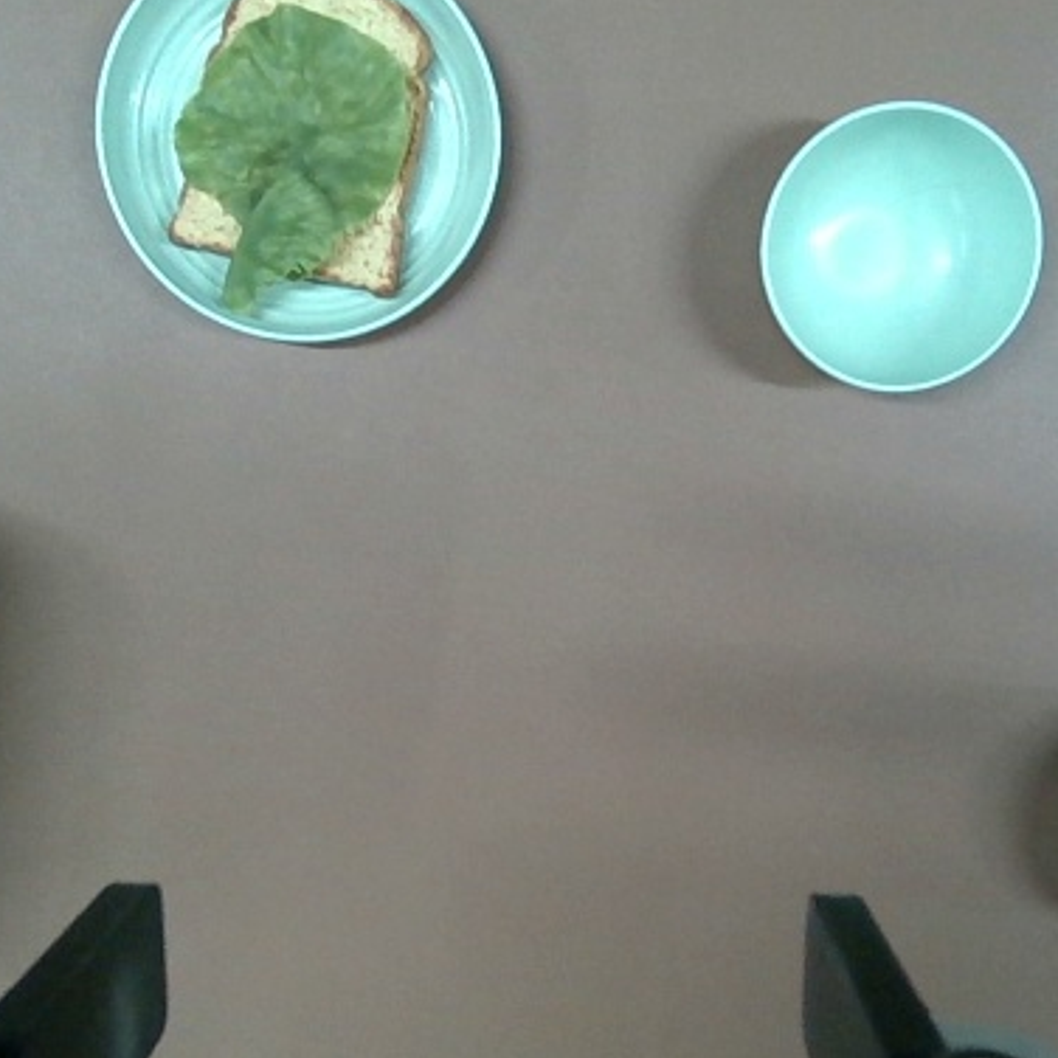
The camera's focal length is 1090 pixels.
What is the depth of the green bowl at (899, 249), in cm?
51.3
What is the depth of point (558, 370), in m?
0.579
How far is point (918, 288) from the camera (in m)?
0.560
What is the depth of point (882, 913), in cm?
63.1
